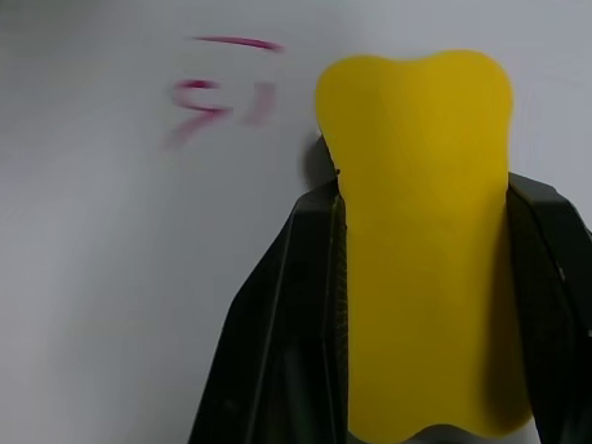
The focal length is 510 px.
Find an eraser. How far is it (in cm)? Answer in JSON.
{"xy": [418, 229], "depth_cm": 8.9}
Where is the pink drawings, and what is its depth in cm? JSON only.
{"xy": [222, 94], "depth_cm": 10.9}
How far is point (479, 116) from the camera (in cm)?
9.7
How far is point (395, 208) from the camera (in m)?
0.090
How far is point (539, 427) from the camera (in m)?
0.074
